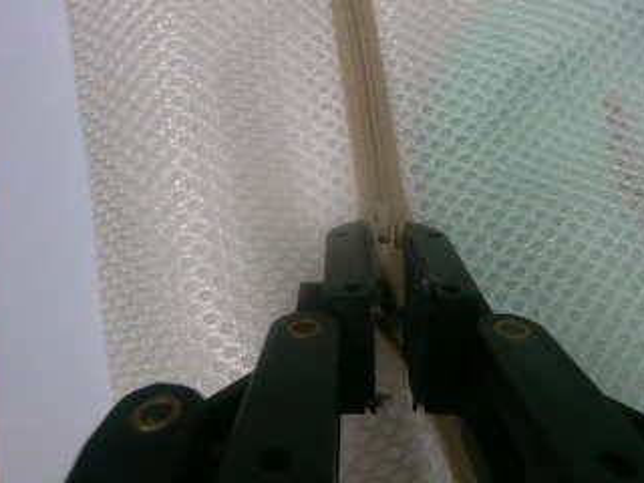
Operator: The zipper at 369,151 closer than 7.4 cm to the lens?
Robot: No.
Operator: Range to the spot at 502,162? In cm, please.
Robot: 12.8 cm.
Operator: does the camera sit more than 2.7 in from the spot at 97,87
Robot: Yes.
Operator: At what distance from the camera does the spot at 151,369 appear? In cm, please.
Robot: 10.5 cm.
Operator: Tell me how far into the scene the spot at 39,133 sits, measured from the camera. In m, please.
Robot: 0.129 m.
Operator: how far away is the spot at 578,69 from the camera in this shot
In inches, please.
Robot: 5.1 in.
